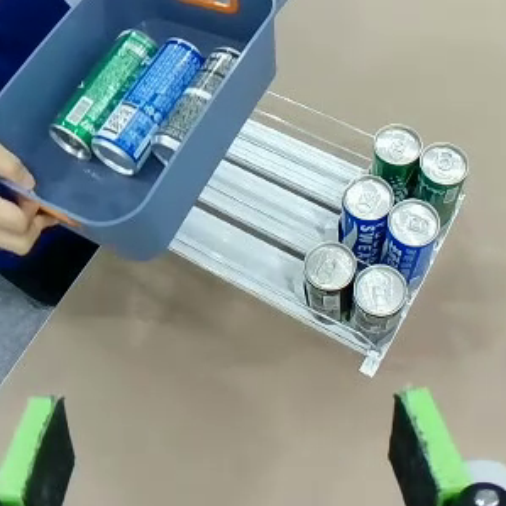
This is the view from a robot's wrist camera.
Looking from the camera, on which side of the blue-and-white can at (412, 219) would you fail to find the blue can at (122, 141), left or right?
right
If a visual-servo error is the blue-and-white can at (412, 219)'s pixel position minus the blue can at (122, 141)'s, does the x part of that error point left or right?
right
